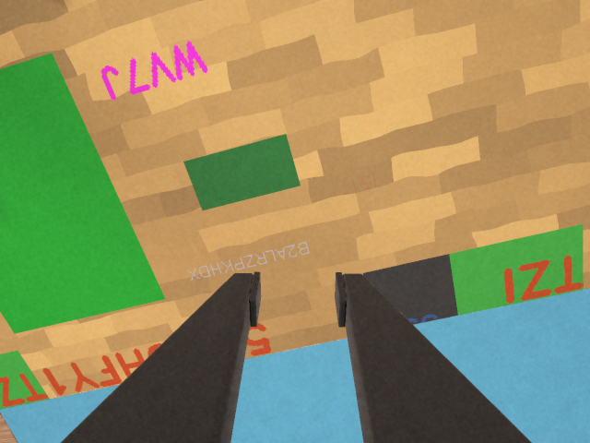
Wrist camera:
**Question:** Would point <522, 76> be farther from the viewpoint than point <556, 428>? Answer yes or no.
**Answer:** no

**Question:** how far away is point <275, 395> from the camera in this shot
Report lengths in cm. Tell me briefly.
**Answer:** I'd estimate 110.9cm.

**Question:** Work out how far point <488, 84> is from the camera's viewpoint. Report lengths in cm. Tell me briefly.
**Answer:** Roughly 20.1cm from the viewpoint.

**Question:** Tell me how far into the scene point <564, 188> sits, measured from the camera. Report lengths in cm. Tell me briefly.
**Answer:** Looks like 22.1cm.

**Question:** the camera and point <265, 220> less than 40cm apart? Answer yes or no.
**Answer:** yes

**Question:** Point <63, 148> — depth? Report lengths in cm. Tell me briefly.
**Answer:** Roughly 21.8cm.

